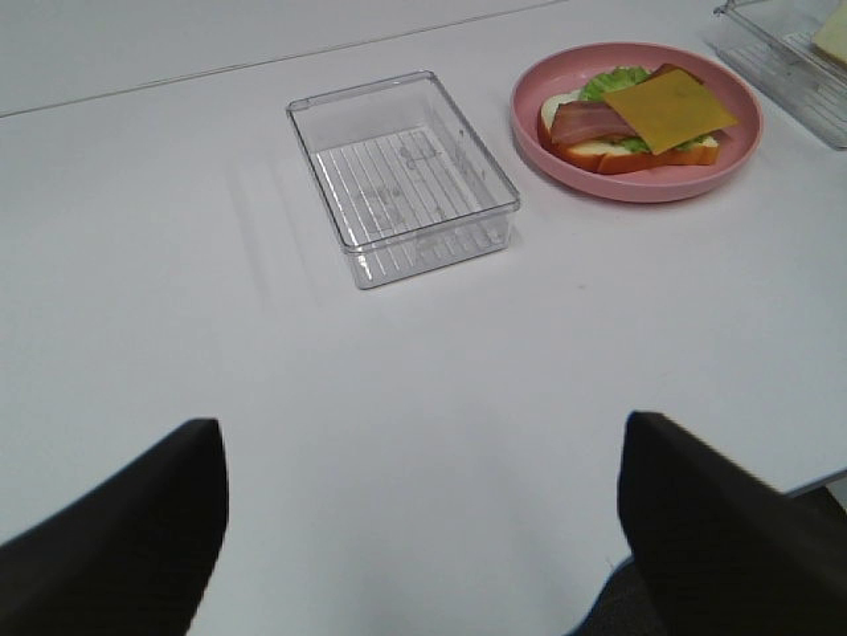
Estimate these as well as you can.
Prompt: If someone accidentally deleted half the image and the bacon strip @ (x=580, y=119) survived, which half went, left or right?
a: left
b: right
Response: a

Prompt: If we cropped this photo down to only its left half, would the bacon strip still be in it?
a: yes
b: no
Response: b

